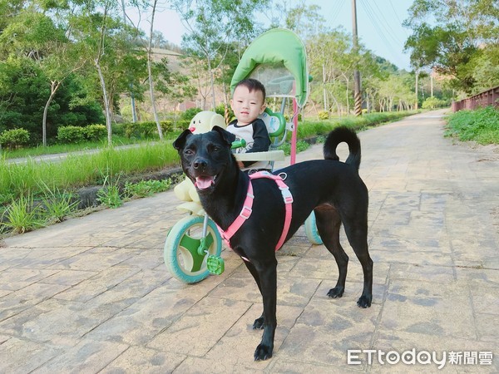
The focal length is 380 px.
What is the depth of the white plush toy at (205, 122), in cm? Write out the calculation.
Edges: (188, 127), (225, 120)
Actual span ≈ 30.3 cm
Span in the image = √((225 - 188)² + (127 - 120)²) = 38 px
Distance = focal length · actual span / span in the image = 380 · 30.3 / 38 = 303.0 cm
